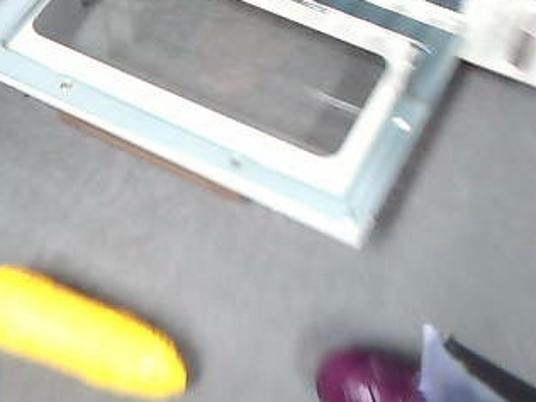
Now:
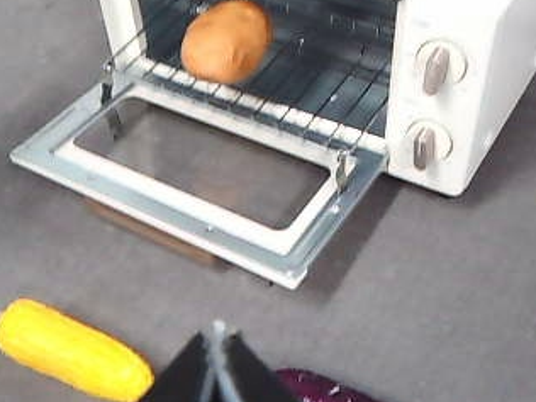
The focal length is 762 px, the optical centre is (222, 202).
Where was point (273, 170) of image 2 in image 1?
[302, 52]
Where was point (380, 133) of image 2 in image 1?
[454, 4]
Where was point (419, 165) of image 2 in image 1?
[516, 58]
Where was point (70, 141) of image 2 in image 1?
[27, 25]
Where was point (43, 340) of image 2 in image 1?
[34, 329]
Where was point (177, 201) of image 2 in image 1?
[188, 116]
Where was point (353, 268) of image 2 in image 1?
[416, 190]
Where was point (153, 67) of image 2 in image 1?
out of view
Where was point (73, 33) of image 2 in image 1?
out of view
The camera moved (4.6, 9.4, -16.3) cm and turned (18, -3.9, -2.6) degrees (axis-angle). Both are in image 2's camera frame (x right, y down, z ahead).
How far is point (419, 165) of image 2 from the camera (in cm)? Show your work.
In image 1: (516, 58)
Lens distortion: small
Corrected for the turn = (516, 58) rotated by (-18, 3.9, 2.6) degrees = (576, 314)
Parallax in x = 576 - 419 = 157 px
Pixels from centre = 576 - 222 = 354 px
Depth = (focal length * move right - pixels from centre * move ahead) / parallax = (762 * 4.6 - 354 * (-16.3)) / 157 = (3505.2 - (-5770.2)) / 157 = 9275.4 / 157 = 59.1 cm
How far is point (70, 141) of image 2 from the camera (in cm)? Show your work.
In image 1: (27, 25)
Lens distortion: small
Corrected for the turn = (27, 25) rotated by (-18, 3.9, 2.6) degrees = (88, 261)
Parallax in y = 261 - 141 = 120 px
Pixels from centre = 261 - 202 = 59 px
Depth = (focal length * move down - pixels from centre * move ahead) / parallax = (762 * 9.4 - 59 * (-16.3)) / 120 = (7162.8 - (-961.7)) / 120 = 8124.5 / 120 = 67.7 cm
